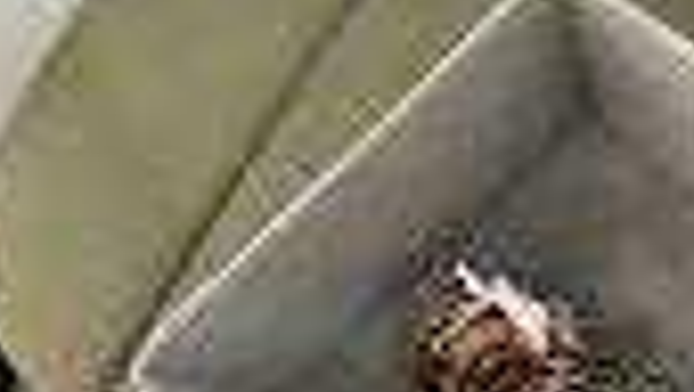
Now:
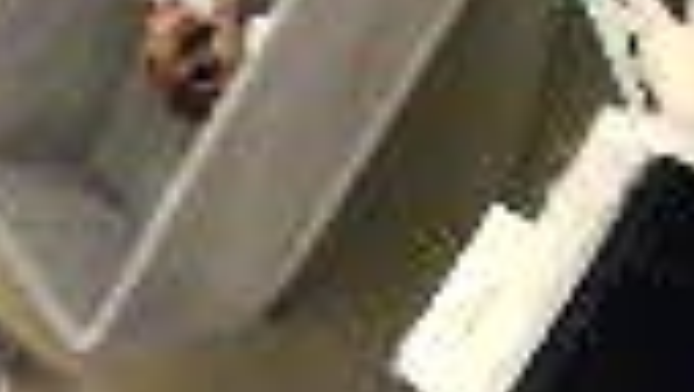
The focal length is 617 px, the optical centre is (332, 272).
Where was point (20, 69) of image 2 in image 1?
[276, 304]
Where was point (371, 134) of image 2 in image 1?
out of view
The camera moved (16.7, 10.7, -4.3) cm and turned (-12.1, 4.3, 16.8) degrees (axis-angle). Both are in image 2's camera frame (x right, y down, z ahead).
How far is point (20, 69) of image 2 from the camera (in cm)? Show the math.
Same point in image 1: (276, 304)
Lens distortion: too large to triangulate
Depth by eye ≈ 42.2 cm
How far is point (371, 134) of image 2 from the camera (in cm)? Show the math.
Same point in image 1: out of view, so can't triangulate
Depth by eye ≈ 40.3 cm
